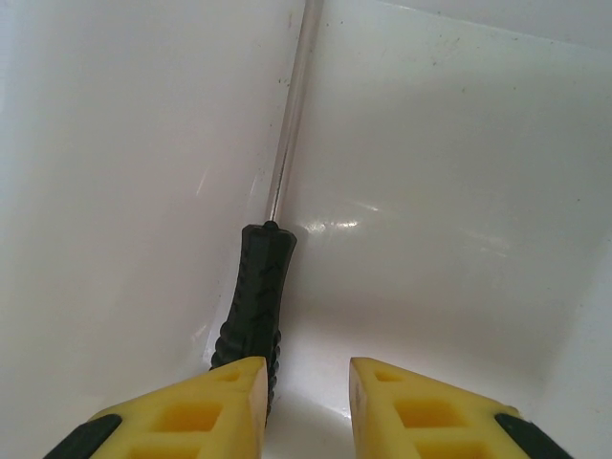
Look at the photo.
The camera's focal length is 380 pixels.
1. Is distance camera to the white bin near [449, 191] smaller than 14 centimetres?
yes
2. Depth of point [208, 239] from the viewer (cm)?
12.6 centimetres.
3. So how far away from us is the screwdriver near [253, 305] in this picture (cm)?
10.7 centimetres from the camera.
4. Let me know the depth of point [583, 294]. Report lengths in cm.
Point [583, 294] sits about 9.8 centimetres away.
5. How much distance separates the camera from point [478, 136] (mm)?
Around 102 millimetres.
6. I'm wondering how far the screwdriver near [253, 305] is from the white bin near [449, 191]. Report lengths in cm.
The distance is about 6.4 centimetres.
